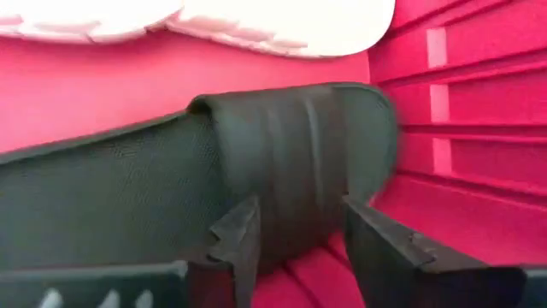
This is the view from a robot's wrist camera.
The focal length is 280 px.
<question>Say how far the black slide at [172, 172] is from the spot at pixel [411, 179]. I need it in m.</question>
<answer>0.147 m</answer>
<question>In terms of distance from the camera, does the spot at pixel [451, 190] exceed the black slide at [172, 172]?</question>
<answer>yep</answer>
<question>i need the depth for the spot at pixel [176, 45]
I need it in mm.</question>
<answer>141 mm</answer>
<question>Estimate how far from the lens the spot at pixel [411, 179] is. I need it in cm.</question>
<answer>18.0 cm</answer>
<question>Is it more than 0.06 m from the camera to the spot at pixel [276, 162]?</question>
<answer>yep</answer>
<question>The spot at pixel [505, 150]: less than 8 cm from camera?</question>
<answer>nope</answer>
